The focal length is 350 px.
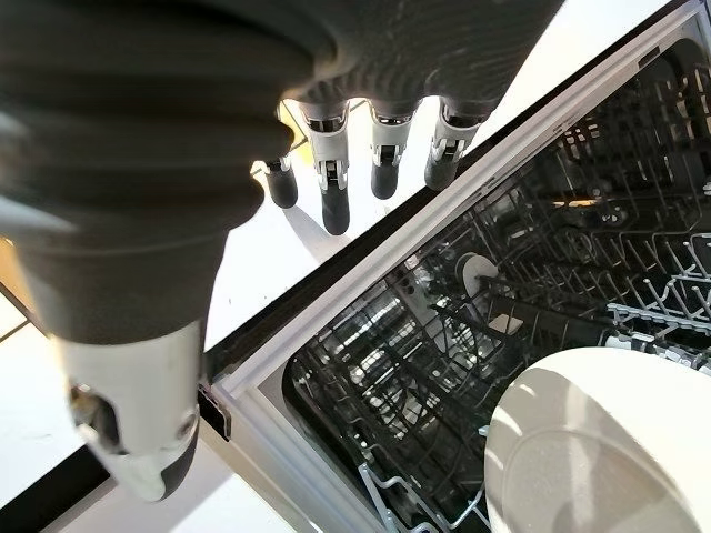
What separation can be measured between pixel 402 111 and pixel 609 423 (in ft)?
0.641

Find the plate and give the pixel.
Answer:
(600,445)

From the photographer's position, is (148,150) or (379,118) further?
(379,118)

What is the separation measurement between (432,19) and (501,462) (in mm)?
273

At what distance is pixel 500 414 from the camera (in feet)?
0.834

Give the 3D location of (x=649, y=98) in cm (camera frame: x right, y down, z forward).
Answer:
(34.5, -20.6, 38.5)

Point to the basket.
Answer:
[467, 333]

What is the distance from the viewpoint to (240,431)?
22.0cm

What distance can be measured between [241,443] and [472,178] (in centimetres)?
24.7

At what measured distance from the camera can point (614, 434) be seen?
18.8 centimetres

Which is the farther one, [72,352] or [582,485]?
[582,485]

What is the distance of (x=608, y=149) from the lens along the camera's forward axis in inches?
18.68

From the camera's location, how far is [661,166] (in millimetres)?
430

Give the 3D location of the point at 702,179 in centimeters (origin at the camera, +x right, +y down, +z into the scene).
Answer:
(42.1, -12.1, 40.0)

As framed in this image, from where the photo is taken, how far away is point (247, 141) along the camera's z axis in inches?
2.28

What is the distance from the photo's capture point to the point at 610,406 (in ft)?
0.624

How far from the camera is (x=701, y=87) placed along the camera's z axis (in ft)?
1.112

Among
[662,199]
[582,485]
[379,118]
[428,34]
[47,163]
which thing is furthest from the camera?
[662,199]
